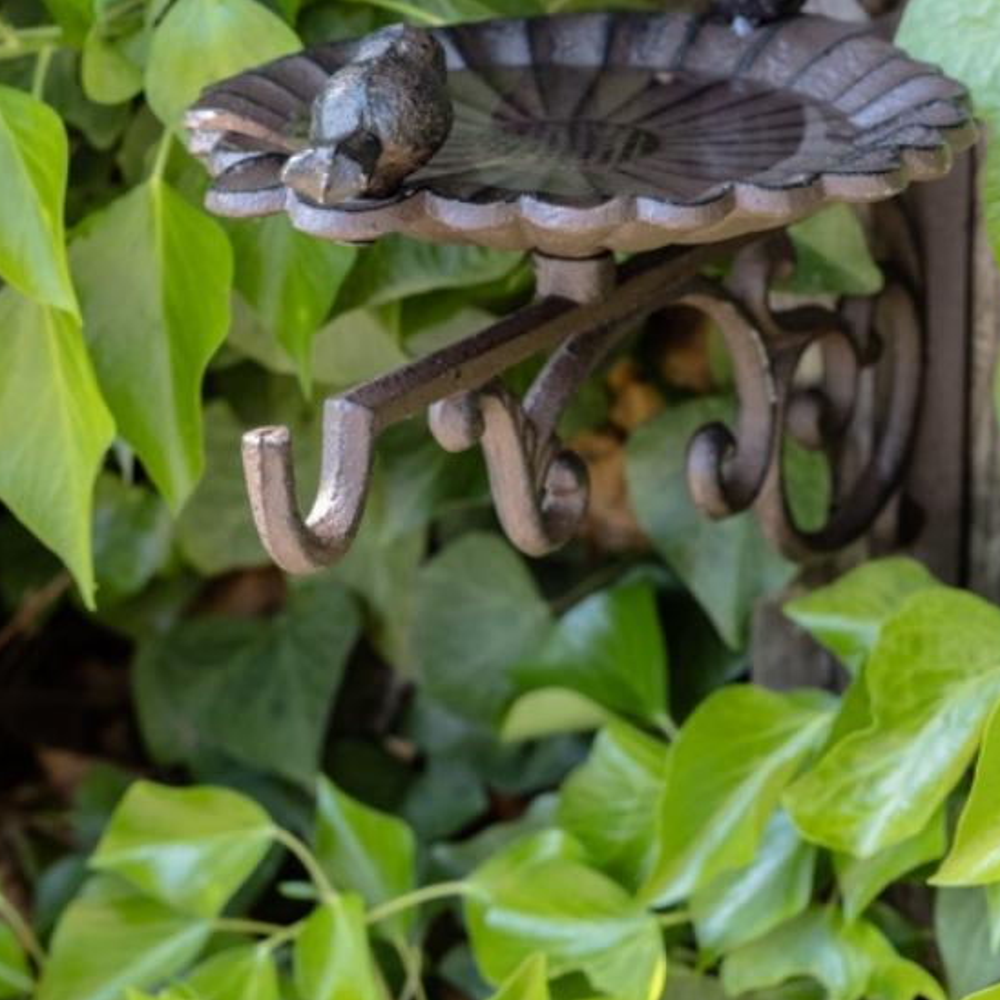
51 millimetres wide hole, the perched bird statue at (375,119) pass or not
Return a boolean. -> True
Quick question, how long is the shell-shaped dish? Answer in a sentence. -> A ruler laid along the shell-shaped dish would read about 197 millimetres.
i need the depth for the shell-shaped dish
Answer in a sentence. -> From the viewpoint of this photo, the shell-shaped dish is 933 millimetres away.
